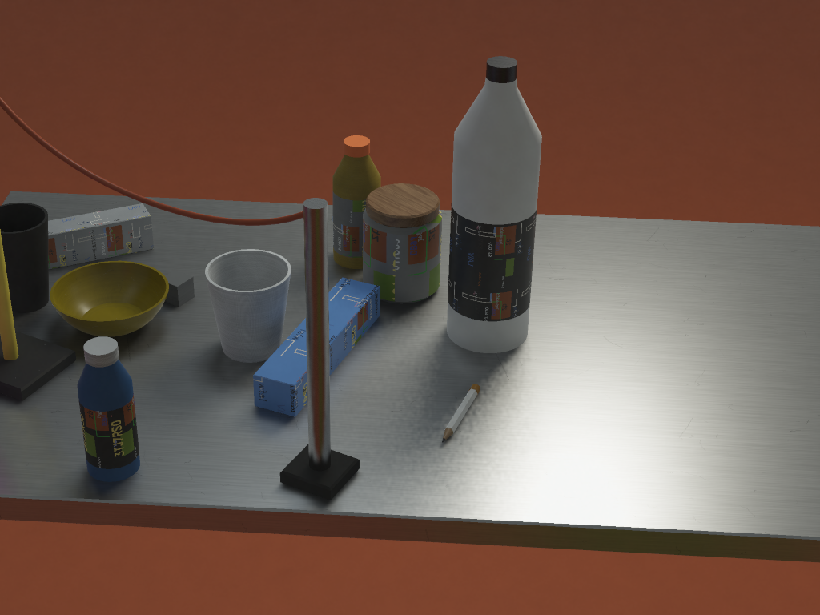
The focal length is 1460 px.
I'm wondering how far pixel [136, 299] is from the cube at [179, 288]. Tell me briefly.
About 0.05 m.
which one is more distant pixel [412, 174] or the cup at [26, 255]
Answer in a sentence.
Pixel [412, 174] is the farther one.
Could you estimate how far the cube at [179, 288] is from the camera? Answer in a sentence.
I'd say 1.61 m.
Work out how much farther pixel [54, 130] lies from the camera than the bottle at [351, 200] does. Tell me briefly.
2.36 m behind.
